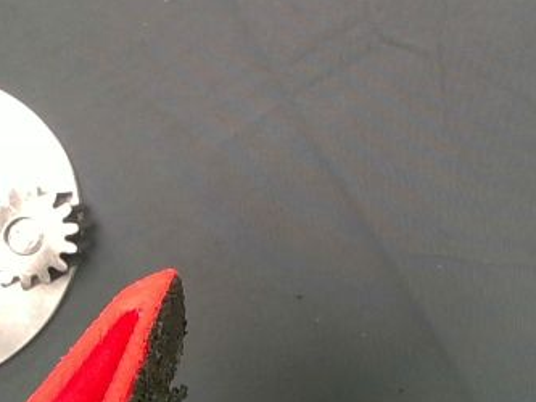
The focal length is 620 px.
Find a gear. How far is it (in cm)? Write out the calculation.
Position in the image: (24, 237)
Edge pixels: (25, 193), (25, 288)
Size in the image = 288 − 193 = 95 px
Actual size ≈ 3.8 cm
Depth = focal length × actual size ÷ size in the image = 620 × 3.8 ÷ 95 = 24.8 cm
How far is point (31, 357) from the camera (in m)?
0.27
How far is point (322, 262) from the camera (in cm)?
29.3
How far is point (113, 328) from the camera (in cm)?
7.9
